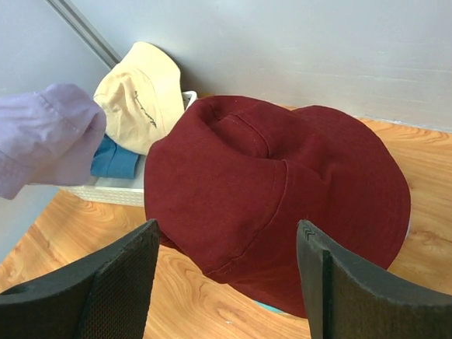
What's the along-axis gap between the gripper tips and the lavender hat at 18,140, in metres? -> approx. 0.227 m
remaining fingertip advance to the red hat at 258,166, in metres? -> approx. 0.068 m
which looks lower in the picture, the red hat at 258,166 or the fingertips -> the fingertips
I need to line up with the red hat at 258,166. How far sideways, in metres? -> right: 0.016 m
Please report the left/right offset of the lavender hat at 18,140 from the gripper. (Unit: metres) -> left: 0.275 m
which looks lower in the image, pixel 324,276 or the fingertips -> pixel 324,276
